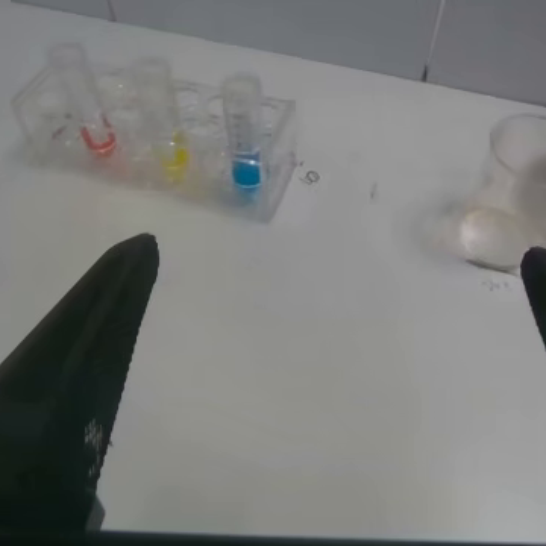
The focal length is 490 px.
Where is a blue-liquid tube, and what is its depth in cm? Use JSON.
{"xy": [243, 84], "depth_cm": 36.9}
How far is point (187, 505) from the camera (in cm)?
31.5
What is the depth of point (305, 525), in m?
0.31
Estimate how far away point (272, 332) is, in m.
0.39
